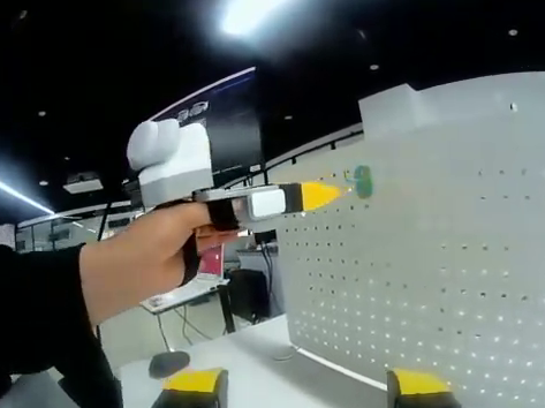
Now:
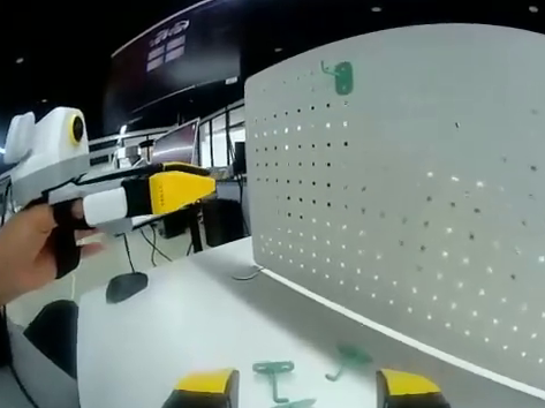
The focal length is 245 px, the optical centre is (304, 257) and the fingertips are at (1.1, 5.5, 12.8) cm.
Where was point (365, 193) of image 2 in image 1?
[390, 268]
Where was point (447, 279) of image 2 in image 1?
[466, 334]
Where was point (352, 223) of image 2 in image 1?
[378, 294]
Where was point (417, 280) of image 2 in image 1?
[439, 338]
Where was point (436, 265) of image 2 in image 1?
[455, 324]
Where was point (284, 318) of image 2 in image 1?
[323, 391]
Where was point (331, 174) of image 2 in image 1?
[357, 253]
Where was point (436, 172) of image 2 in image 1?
[450, 245]
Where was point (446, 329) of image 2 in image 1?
[468, 374]
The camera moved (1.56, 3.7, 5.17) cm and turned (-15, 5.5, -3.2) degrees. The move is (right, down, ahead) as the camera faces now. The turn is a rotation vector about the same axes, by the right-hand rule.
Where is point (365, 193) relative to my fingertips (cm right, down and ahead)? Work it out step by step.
Same point in image 1: (390, 268)
Lens distortion: too large to triangulate
Depth by eye ≈ 26.4 cm
Right of the camera ≈ 7.0 cm
Down from the camera ≈ -7.3 cm
From the fingertips = (right, down, depth) - fingertips = (7.0, -7.3, 26.4) - (1.1, 5.5, 12.8) = (5.9, -12.8, 13.6) cm
If I closed now, would that point be between the fingertips? no
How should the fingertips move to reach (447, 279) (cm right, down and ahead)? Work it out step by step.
Same point in image 1: (466, 334)
Lens distortion: too large to triangulate
Depth by eye ≈ 22.2 cm
Right of the camera ≈ 14.9 cm
Down from the camera ≈ 2.3 cm
From the fingertips = (right, down, depth) - fingertips = (14.9, 2.3, 22.2) - (1.1, 5.5, 12.8) = (13.8, -3.2, 9.4) cm
If I closed now, would that point be between the fingertips? no
